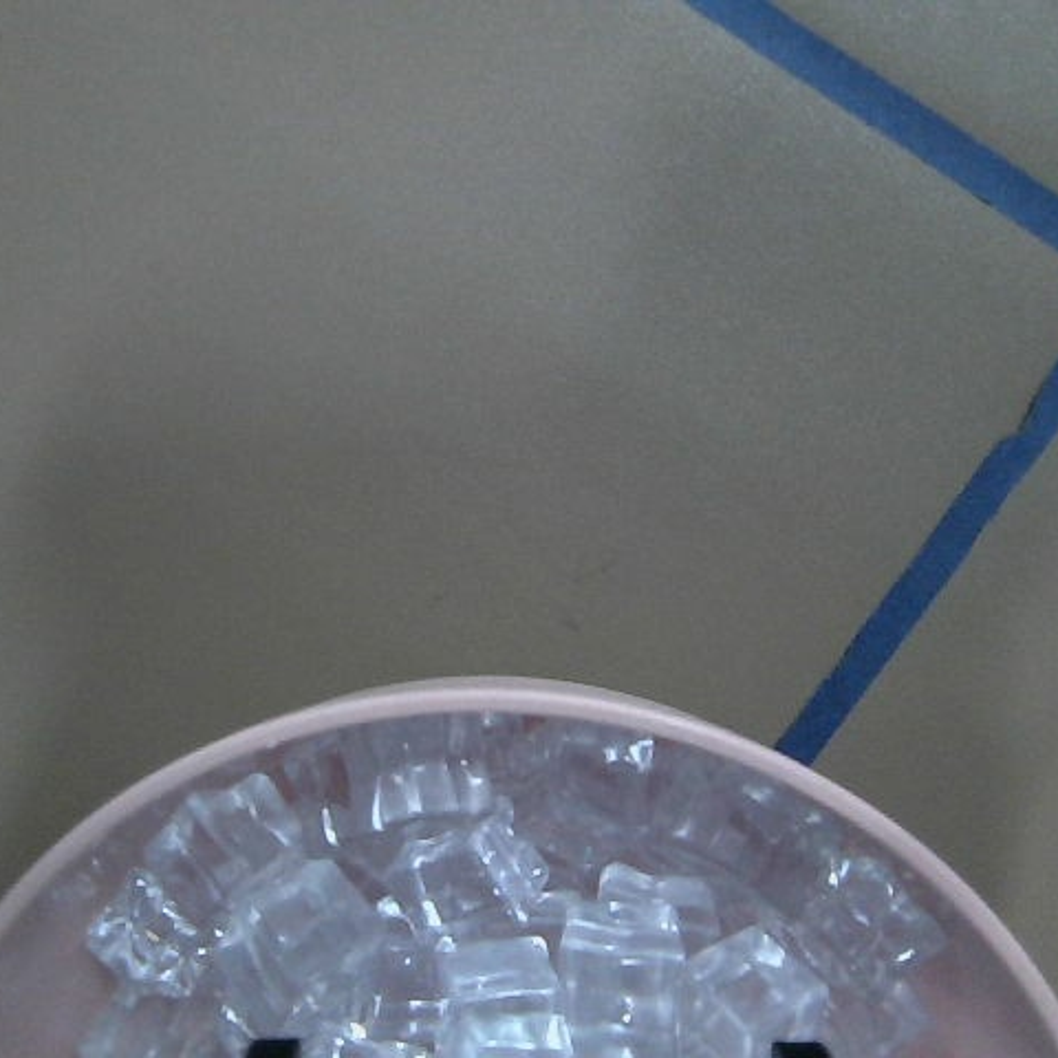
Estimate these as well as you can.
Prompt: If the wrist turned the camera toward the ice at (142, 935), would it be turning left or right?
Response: Left.

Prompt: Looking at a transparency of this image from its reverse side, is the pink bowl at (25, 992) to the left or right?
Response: Right.

